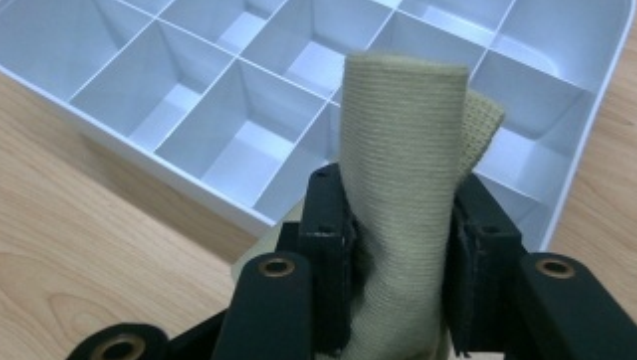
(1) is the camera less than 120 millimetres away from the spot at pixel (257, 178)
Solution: no
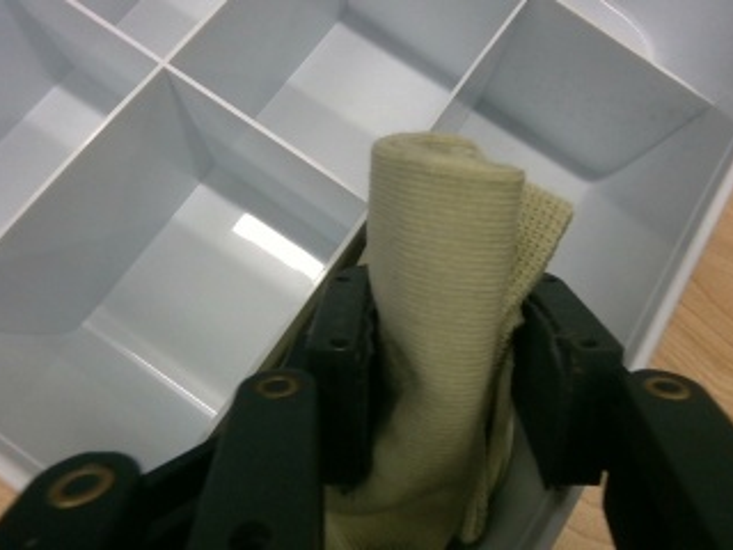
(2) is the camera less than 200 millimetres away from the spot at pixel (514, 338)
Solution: yes
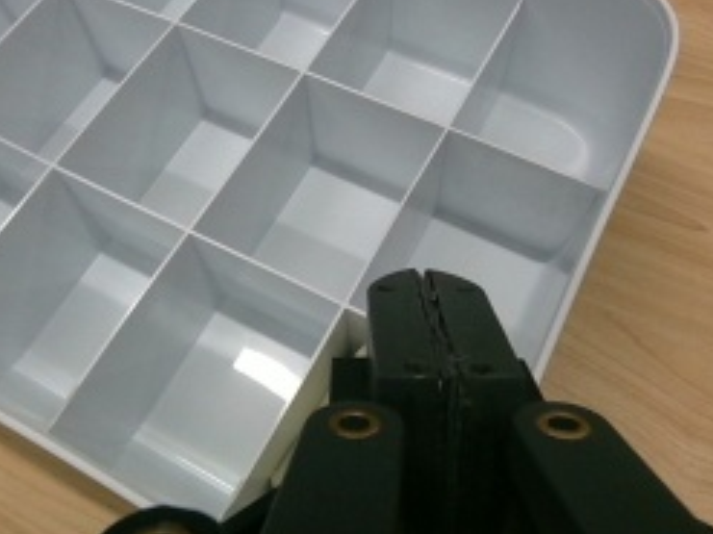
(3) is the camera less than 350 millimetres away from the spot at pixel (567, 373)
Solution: yes
